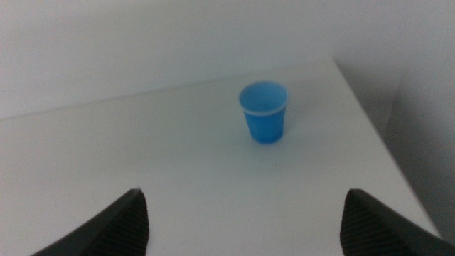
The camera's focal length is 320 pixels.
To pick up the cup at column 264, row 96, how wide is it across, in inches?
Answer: About 2.1 inches.
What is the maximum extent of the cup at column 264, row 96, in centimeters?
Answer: About 9.1 centimeters.
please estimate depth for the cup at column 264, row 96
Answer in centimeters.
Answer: About 47.5 centimeters.
